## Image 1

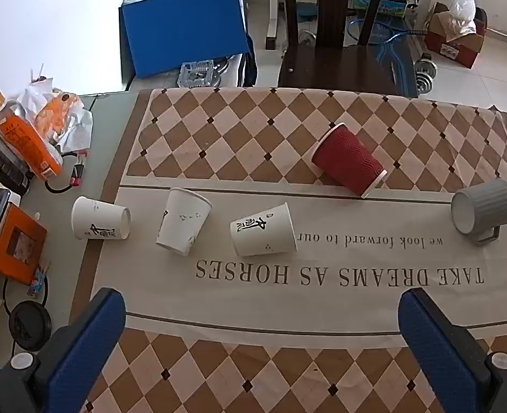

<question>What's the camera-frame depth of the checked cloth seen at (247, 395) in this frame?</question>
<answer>about 16.7 inches</answer>
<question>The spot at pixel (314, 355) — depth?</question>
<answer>about 17.5 inches</answer>
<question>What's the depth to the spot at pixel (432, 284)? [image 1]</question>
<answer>about 18.8 inches</answer>
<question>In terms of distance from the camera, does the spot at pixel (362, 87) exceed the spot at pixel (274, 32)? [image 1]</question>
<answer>no</answer>
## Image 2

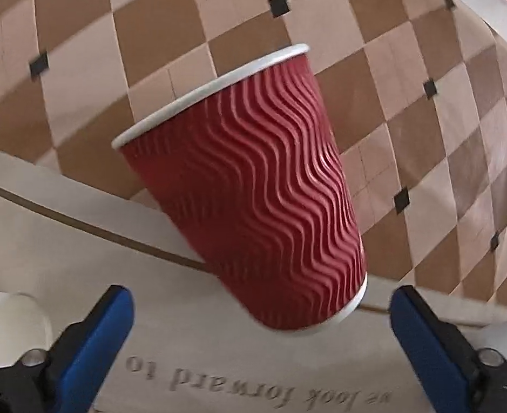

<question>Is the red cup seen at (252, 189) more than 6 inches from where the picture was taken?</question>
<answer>no</answer>
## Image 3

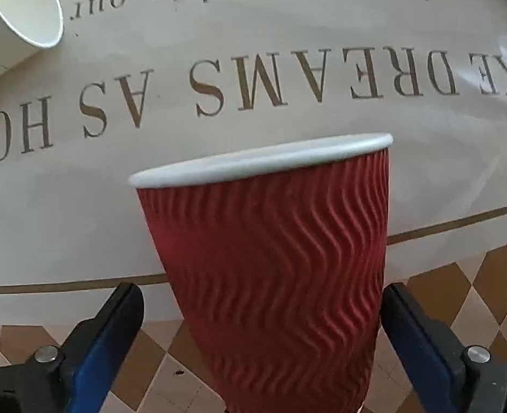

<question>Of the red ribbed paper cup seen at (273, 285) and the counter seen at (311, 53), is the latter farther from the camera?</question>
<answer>yes</answer>
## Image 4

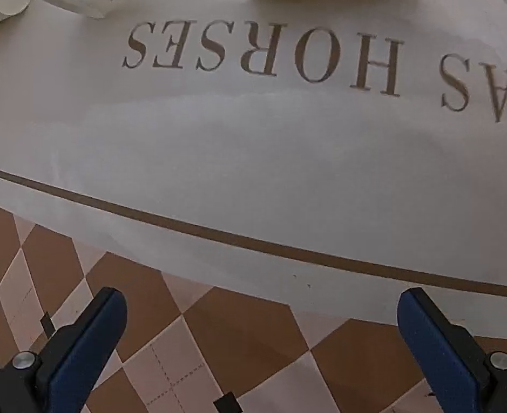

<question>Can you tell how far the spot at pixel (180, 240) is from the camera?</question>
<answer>about 5.9 inches</answer>
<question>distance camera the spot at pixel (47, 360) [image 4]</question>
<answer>about 2.7 inches</answer>
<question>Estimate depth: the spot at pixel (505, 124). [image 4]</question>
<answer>about 4.6 inches</answer>
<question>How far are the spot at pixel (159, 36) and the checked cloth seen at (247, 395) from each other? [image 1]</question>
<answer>about 45.6 inches</answer>
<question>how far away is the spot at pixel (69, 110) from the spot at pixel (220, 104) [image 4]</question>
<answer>about 3.8 inches</answer>
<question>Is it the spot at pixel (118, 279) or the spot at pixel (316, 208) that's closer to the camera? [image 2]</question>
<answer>the spot at pixel (316, 208)</answer>
